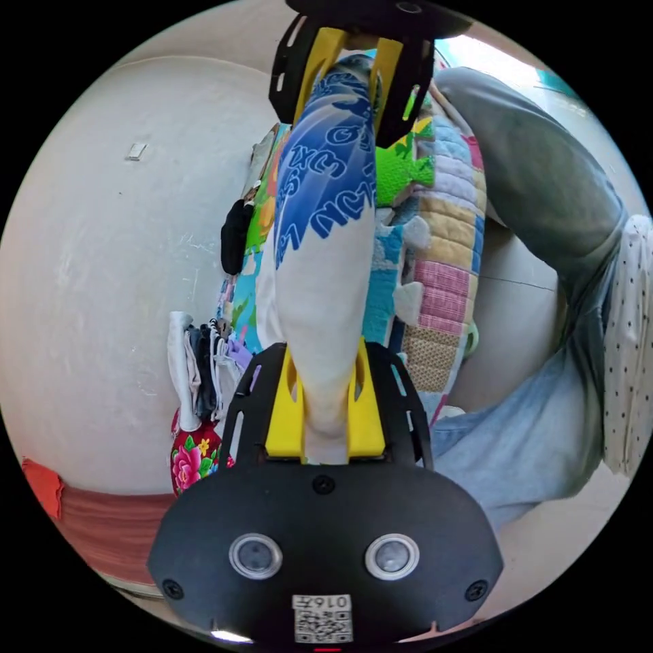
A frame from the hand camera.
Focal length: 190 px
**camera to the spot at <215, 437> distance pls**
78.4 centimetres

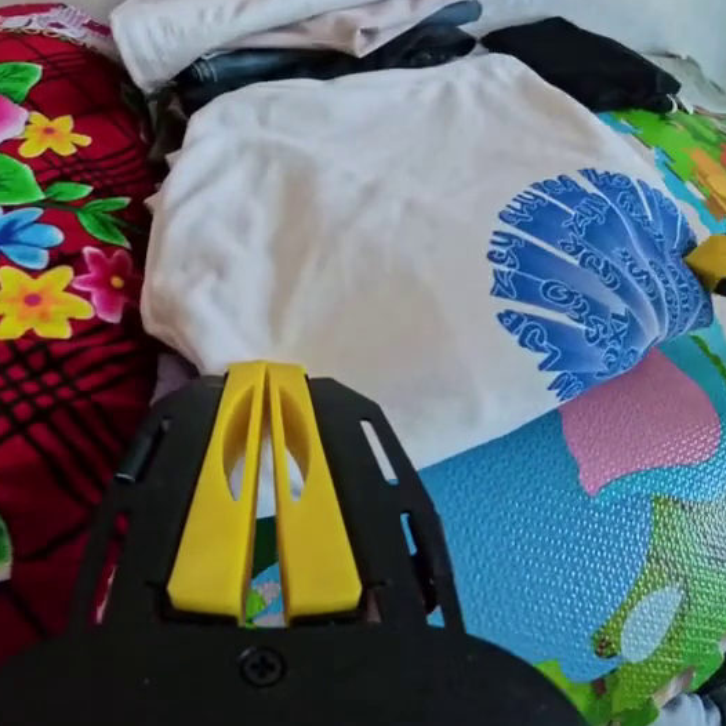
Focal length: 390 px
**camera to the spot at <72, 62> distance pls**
34.6 centimetres

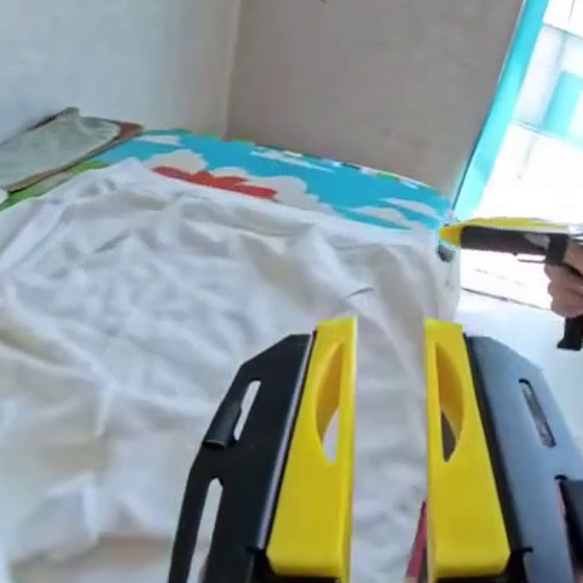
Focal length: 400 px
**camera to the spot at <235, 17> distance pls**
181.0 centimetres

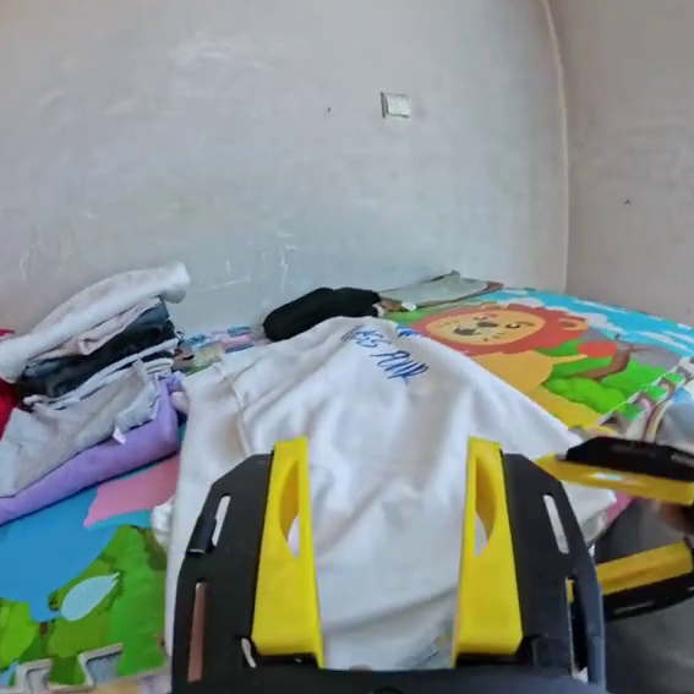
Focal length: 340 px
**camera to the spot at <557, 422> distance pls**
37.3 centimetres

